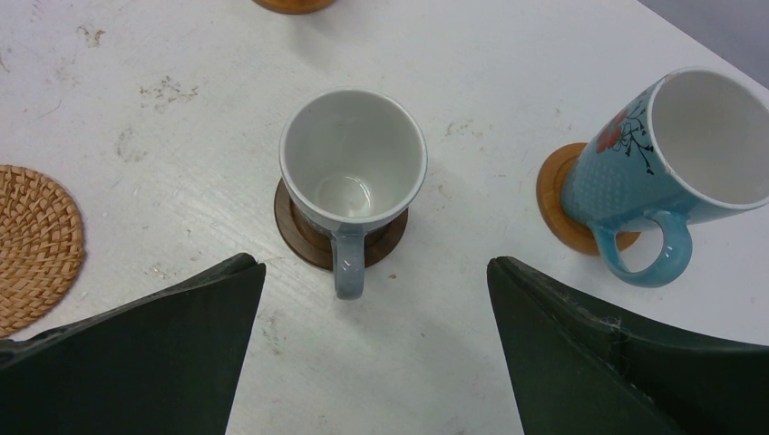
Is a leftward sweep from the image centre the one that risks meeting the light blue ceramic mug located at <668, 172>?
no

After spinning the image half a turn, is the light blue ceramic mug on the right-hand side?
no

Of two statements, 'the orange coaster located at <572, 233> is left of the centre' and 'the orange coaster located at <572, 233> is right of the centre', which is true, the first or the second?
the second

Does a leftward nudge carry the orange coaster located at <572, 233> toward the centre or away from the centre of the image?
toward the centre

